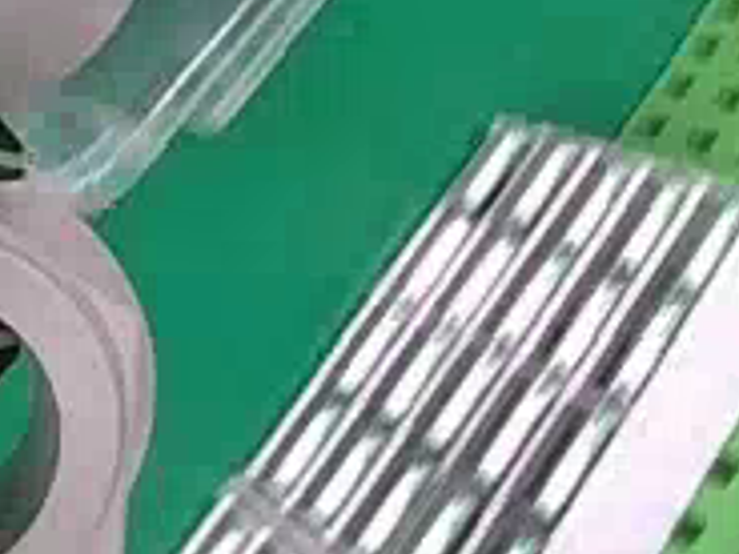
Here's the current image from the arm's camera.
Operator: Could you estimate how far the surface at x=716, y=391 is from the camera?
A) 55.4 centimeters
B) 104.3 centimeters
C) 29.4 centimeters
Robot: A) 55.4 centimeters
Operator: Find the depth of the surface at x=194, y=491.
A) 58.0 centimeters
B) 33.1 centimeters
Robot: A) 58.0 centimeters
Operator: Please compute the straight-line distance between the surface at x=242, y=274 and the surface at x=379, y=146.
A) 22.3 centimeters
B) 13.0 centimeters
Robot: B) 13.0 centimeters
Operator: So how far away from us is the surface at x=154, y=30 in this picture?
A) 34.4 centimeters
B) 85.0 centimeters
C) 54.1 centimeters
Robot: A) 34.4 centimeters
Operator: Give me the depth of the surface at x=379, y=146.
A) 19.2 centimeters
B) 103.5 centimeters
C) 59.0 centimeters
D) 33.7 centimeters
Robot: C) 59.0 centimeters
